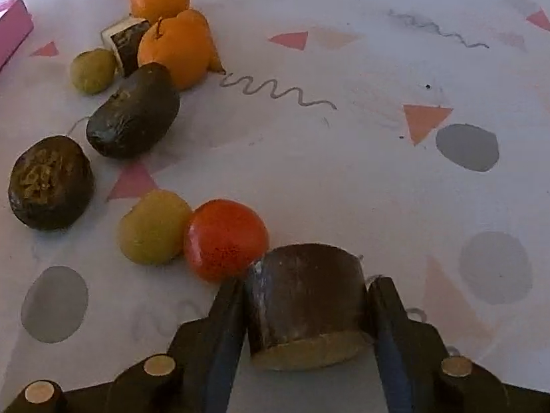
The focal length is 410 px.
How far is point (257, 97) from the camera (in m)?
0.198
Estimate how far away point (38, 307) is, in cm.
12.6
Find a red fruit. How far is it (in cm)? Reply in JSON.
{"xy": [225, 239], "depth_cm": 12.5}
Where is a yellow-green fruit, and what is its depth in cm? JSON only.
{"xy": [153, 226], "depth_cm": 13.0}
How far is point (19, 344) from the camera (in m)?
0.116
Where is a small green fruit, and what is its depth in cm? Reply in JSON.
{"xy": [93, 70], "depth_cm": 19.8}
